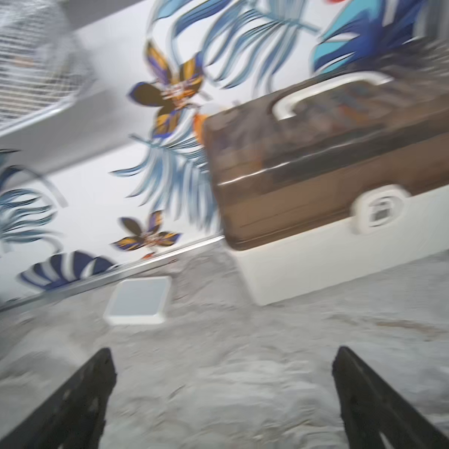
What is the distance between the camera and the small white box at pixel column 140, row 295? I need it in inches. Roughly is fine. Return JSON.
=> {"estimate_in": 17}
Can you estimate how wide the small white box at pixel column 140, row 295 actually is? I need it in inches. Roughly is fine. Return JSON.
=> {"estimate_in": 3}
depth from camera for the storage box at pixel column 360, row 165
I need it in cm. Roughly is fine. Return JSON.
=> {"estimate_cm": 25}
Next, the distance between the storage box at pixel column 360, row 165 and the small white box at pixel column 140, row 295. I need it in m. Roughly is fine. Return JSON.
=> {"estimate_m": 0.37}
